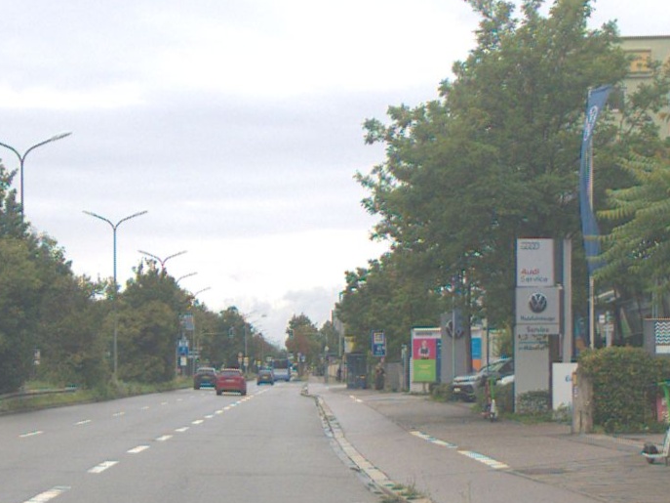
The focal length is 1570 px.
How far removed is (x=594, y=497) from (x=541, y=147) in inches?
1046

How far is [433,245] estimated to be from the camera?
46.1 m

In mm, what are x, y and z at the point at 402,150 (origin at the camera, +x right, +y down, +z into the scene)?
(1906, -2747, 46331)

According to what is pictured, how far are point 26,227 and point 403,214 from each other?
1737 centimetres

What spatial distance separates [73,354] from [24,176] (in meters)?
12.7

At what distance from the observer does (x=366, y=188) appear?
5046 centimetres

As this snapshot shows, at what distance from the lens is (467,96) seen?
4394cm

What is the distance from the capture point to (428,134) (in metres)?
45.2

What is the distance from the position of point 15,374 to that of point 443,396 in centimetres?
2156

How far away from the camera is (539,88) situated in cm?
4239

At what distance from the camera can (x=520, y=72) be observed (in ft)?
138

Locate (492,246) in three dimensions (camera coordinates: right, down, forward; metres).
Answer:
(4.94, -0.14, 50.62)

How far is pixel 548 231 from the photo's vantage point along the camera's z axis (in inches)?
1705

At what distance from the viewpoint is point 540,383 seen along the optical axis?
4715 centimetres

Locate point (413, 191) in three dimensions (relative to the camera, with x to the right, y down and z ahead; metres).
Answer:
(2.12, -1.52, 43.48)

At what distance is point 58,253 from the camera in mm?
55339
